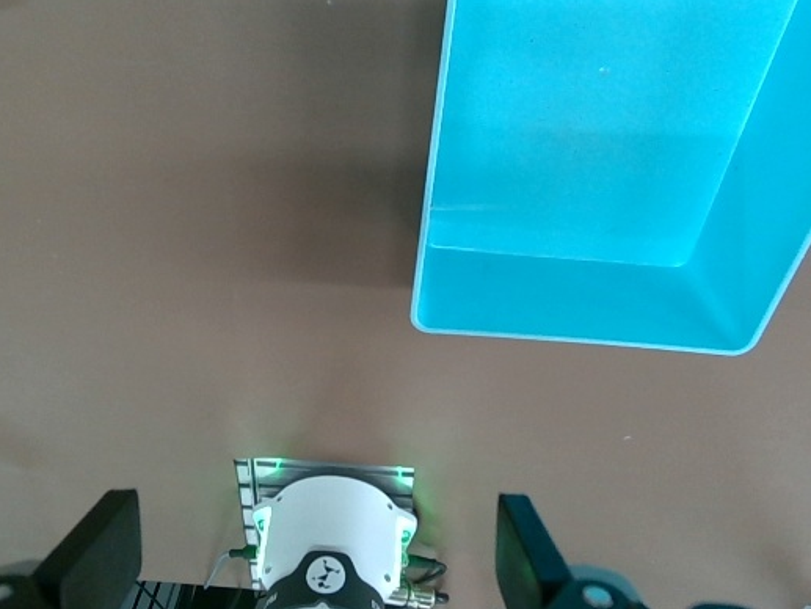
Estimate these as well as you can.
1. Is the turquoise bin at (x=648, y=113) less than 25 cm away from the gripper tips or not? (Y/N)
N
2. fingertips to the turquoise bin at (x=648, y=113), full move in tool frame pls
right by 21.5 cm, up by 15.2 cm, forward by 28.2 cm
